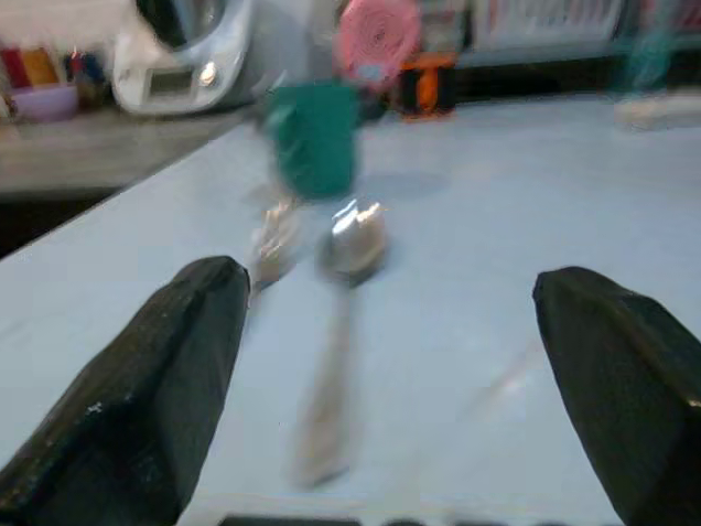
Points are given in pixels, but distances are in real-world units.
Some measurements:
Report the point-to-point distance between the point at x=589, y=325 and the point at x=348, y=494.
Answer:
98 mm
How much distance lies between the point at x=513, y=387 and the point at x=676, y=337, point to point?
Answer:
115 mm
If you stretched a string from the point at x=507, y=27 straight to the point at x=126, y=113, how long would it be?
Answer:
820 mm
